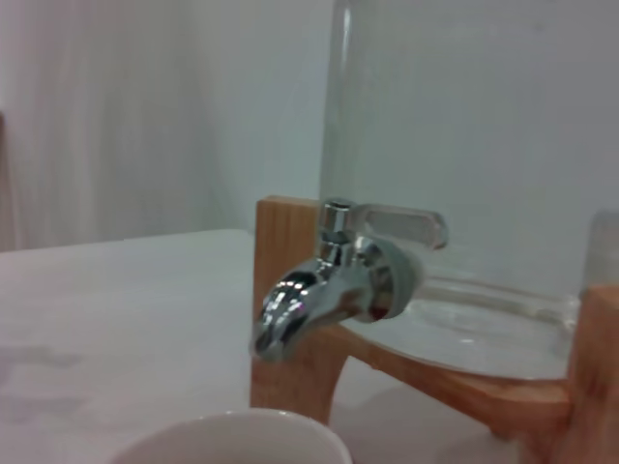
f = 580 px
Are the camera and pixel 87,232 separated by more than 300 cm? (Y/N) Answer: N
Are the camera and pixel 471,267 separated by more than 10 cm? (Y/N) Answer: Y
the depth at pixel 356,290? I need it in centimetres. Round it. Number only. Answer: 21
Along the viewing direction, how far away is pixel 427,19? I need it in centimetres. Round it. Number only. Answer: 20
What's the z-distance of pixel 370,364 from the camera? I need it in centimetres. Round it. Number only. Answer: 24
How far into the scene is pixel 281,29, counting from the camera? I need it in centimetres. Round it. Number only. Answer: 64
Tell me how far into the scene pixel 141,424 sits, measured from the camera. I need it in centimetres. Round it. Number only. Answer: 35
